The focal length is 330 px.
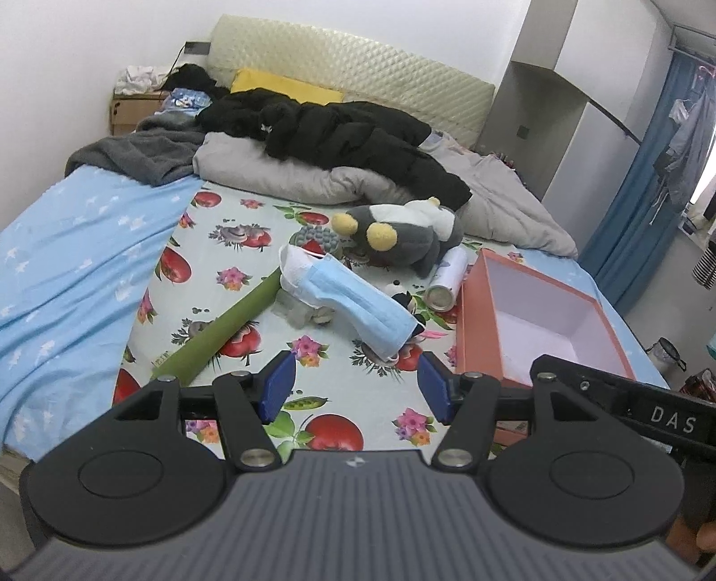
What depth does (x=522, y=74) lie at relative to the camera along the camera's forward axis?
5.893ft

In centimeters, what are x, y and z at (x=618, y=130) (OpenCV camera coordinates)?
(183.0, -105.2, 162.3)

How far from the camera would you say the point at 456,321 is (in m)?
0.612

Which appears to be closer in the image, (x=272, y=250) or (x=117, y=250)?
(x=117, y=250)

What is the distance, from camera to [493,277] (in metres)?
0.637

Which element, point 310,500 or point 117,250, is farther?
point 117,250

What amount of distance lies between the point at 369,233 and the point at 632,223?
96.14 inches

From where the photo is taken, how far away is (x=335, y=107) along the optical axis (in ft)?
3.247

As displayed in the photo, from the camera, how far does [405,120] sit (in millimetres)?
1066

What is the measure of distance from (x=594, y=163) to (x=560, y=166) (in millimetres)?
325

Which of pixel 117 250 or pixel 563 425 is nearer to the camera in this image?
pixel 563 425

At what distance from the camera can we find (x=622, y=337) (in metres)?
0.762

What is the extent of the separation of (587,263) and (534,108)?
4.306 feet

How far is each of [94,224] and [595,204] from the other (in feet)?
9.259

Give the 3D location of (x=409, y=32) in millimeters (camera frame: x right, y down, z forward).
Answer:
(328, -1563, 1665)

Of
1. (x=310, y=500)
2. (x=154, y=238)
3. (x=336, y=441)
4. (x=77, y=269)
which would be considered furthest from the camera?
(x=154, y=238)

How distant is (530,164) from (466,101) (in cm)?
65.3

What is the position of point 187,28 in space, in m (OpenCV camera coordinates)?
(-1.059, -1.573, 1.432)

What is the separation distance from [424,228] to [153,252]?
50.8 cm

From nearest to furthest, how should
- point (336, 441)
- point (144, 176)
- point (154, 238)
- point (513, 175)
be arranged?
1. point (336, 441)
2. point (154, 238)
3. point (144, 176)
4. point (513, 175)

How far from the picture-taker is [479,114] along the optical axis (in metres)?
1.969

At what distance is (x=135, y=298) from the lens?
16.35 inches

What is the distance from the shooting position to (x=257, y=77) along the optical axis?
62.91 inches
